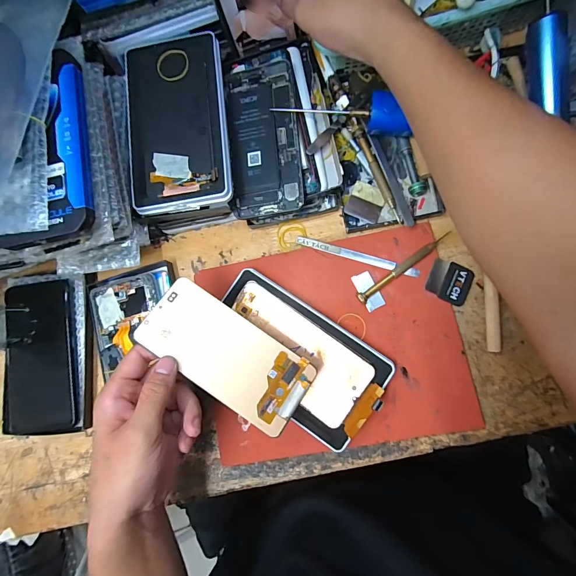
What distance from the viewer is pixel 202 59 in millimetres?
345

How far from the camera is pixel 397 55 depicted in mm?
249

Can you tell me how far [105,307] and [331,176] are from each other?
0.280 metres

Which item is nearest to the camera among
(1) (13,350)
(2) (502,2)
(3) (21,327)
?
(2) (502,2)

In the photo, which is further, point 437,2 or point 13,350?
point 13,350

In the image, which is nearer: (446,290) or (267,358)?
(267,358)

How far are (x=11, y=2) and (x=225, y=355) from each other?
338 mm

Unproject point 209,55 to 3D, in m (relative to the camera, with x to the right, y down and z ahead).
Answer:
(-0.079, -0.233, 0.343)

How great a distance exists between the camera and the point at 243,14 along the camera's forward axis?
338 mm

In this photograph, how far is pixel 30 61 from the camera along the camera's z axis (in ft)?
0.861

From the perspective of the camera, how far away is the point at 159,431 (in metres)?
0.259

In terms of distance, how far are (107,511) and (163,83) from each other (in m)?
0.385

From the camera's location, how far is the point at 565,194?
7.28 inches

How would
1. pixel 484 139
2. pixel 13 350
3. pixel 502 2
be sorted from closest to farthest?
pixel 484 139 < pixel 502 2 < pixel 13 350

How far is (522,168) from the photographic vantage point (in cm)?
19.6

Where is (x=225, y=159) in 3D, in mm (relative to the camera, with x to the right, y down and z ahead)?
(-61, -125, 333)

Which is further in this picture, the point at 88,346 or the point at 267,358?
the point at 88,346

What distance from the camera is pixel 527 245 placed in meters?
0.201

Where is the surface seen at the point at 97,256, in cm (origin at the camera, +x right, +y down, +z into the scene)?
(-20.0, -3.3, 35.8)

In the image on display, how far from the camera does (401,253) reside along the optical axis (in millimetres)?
350

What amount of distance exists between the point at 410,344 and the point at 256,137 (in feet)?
0.861

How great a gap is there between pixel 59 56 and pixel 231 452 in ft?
1.274

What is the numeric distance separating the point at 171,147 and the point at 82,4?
14.2 cm
